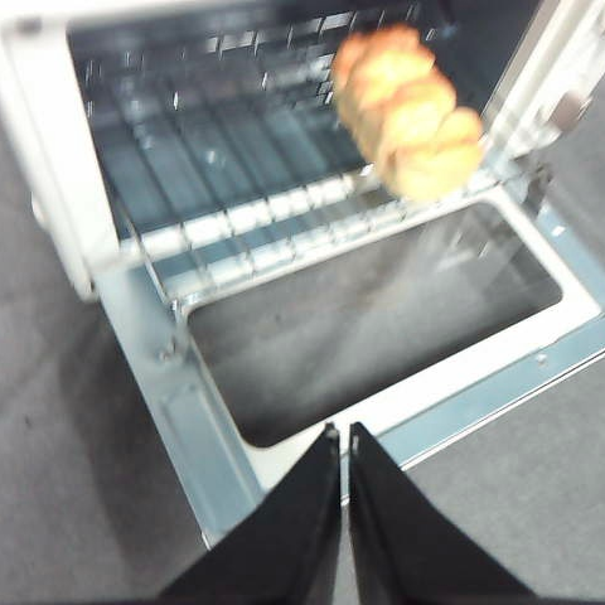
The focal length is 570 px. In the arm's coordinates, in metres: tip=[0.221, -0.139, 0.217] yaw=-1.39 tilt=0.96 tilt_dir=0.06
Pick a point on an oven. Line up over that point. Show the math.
Oven: at (281, 296)
Where the gripper would land: (283, 569)
Error right in the image ≈ -0.011 m
Error up in the image ≈ 0.161 m
Image right, in the arm's axes = (cos(yaw), sin(yaw)) = (cos(-1.39), sin(-1.39)) = (0.180, -0.984)
Image up, in the arm's axes = (-sin(yaw), cos(yaw)) = (0.984, 0.180)
Move = error right × image right + error up × image up = -0.011 × (0.180, -0.984) + 0.161 × (0.984, 0.180) = (0.156, 0.040) m
New position = tip + move = (0.221, -0.139) + (0.156, 0.040) = (0.377, -0.099) m
Distance to move = √(0.156² + 0.040²) = 0.161 m
Already lined up (within 0.02 m)? 0.161 ≥ 0.02, so no
